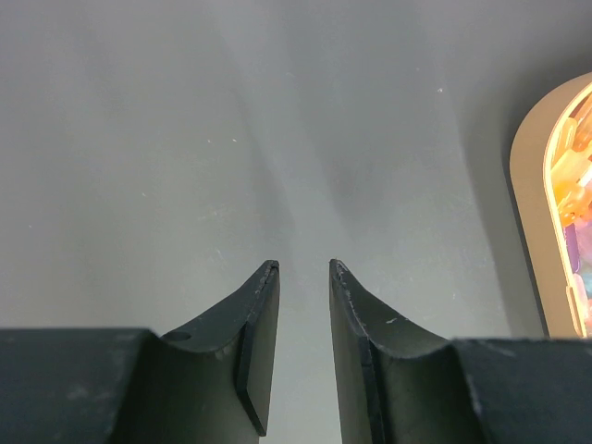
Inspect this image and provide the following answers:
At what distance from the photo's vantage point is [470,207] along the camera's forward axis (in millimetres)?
193

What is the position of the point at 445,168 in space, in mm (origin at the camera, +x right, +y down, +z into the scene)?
(76, -28, 190)

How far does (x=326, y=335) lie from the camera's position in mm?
221

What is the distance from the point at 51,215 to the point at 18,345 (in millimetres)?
234

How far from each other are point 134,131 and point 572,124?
221mm

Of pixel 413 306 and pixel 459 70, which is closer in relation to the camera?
pixel 459 70

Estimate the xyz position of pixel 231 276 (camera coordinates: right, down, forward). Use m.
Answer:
(-0.042, 0.033, 0.220)

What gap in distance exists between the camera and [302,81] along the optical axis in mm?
189

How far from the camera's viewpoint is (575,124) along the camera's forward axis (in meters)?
0.157

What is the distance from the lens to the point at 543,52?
0.561ft

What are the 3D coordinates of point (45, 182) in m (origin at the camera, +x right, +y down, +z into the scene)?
(-0.158, -0.025, 0.222)

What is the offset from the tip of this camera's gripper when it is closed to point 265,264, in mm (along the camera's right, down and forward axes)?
(-15, -3, -9)

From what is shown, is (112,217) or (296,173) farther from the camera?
(112,217)

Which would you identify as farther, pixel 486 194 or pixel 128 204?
pixel 128 204

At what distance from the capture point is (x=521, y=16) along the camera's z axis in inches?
6.64

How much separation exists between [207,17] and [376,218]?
14.0cm

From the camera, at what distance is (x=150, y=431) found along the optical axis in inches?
1.45

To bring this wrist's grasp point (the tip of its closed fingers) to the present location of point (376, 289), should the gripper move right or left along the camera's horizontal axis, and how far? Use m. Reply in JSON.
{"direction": "right", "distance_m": 0.043}

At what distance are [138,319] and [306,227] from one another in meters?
0.129

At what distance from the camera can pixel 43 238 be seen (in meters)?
0.231

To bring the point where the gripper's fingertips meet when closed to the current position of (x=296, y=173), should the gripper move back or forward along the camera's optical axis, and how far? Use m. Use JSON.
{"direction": "forward", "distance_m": 0.051}

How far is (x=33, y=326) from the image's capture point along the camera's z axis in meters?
0.249

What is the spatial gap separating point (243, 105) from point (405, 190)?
0.324 feet

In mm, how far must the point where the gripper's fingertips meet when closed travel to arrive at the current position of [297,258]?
63

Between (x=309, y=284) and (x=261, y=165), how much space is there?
0.246ft
